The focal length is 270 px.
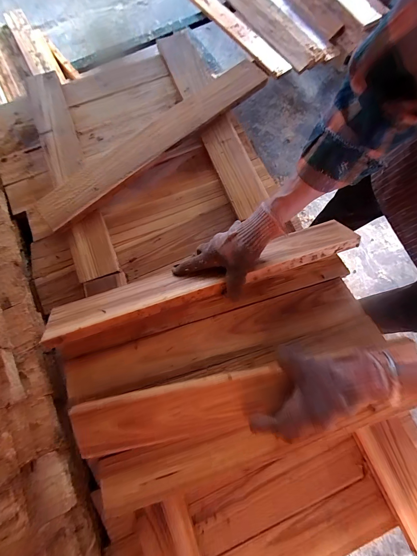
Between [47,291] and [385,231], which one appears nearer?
[47,291]

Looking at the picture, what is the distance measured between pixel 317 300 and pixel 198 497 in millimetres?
349

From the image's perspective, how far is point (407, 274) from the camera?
98.1 cm

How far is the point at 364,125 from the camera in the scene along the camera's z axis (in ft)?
0.96

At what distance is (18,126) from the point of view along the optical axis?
588mm

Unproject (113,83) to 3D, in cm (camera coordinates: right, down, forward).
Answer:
(-22.1, -45.4, 63.3)

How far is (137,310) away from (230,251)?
159 mm

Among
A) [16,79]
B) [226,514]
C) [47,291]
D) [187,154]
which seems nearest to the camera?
[226,514]

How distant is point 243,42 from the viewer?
1058mm

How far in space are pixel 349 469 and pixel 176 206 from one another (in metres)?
0.53

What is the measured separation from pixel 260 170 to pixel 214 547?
636 mm

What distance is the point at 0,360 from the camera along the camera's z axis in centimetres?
35.3

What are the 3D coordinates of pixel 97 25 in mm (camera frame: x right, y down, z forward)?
(-613, -1393, 1492)

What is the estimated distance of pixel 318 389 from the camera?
12.35 inches

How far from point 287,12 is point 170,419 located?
57.50 inches

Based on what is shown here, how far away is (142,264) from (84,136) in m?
0.32

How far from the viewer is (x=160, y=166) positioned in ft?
1.83

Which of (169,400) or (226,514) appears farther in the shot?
(226,514)

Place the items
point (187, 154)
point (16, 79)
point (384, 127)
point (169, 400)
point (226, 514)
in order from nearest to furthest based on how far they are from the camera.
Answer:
point (384, 127)
point (169, 400)
point (226, 514)
point (187, 154)
point (16, 79)

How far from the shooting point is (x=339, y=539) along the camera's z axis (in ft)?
1.27

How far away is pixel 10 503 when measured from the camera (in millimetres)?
278

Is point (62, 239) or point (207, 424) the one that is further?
point (62, 239)

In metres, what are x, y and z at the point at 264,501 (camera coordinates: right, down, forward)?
(0.083, 0.331, 0.401)
